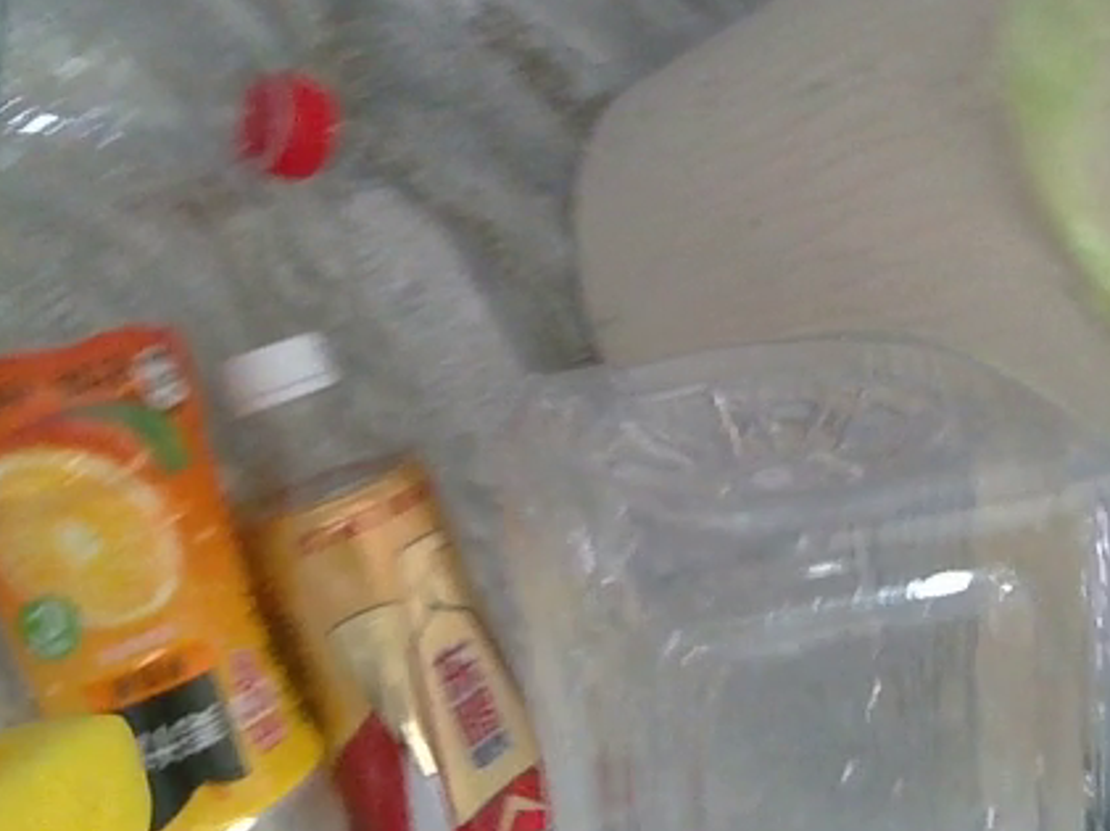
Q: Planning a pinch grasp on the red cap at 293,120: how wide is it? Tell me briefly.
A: To grasp the red cap at 293,120, the gripper must open about 2.8 cm.
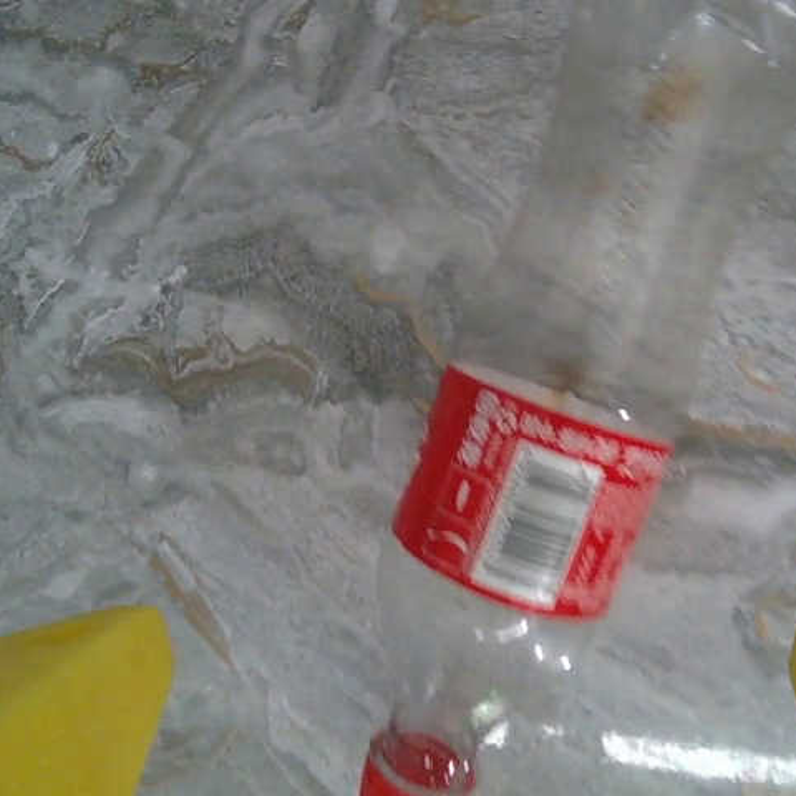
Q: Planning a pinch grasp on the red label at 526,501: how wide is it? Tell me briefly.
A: To grasp the red label at 526,501, the gripper must open about 5.5 cm.
